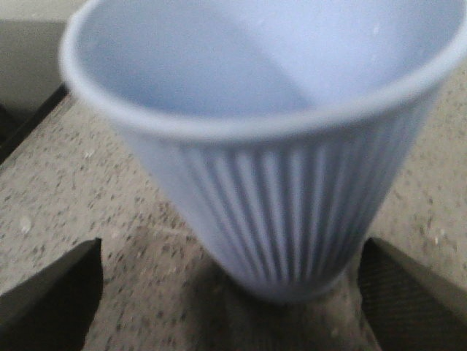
**Question:** State the lateral offset of the cup with respect to the gripper tips.
**Answer:** Right: 5 millimeters

**Question:** Looking through the gripper camera, what's the vertical distance between the gripper's aim line and the cup?
**Answer:** Up: 58 millimeters

**Question:** Looking down the gripper's axis, how far ahead of the tips is the cup?
**Answer:** 27 millimeters

